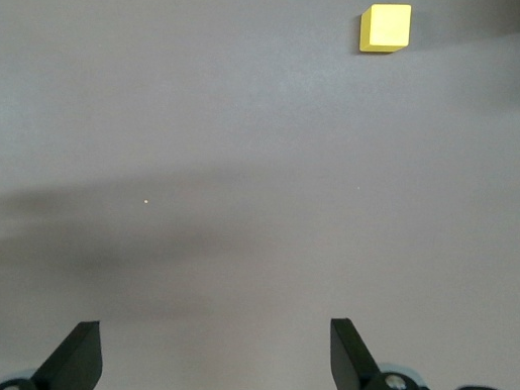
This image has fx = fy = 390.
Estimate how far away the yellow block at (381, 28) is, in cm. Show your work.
Physical size ≈ 6.0 cm
Edges: (360, 28), (409, 28)
Apparent size = 409 − 360 = 49 px
Depth = focal length × physical size ÷ apparent size = 390 × 6.0 ÷ 49 = 47.8 cm
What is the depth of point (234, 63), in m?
0.544
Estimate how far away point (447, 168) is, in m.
0.559
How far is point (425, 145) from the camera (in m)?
0.555
